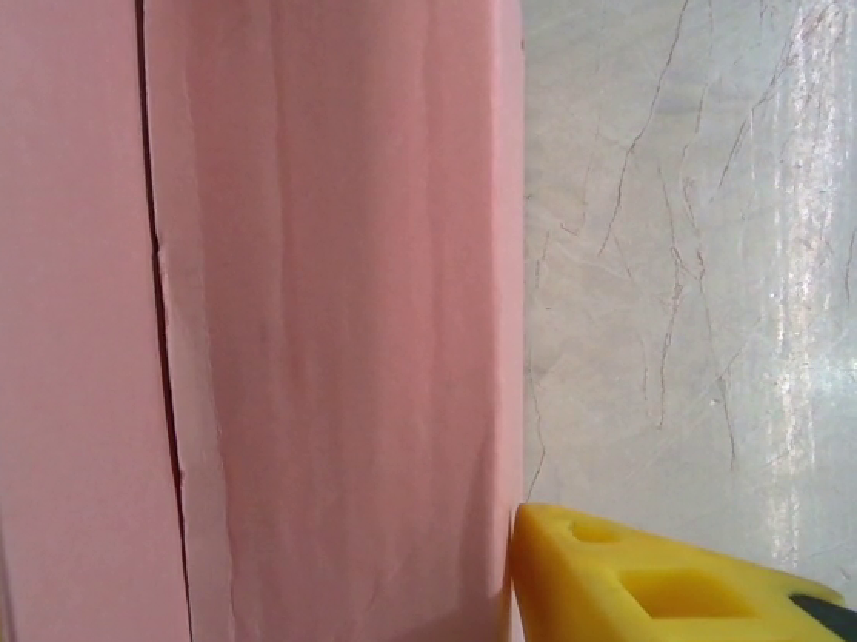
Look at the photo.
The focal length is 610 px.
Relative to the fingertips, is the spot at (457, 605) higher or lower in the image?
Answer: Lower.
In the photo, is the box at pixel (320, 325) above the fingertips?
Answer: Yes.
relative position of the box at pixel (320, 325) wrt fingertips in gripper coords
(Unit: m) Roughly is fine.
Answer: 0.00 m to the left, then 0.04 m up, then 0.01 m back.
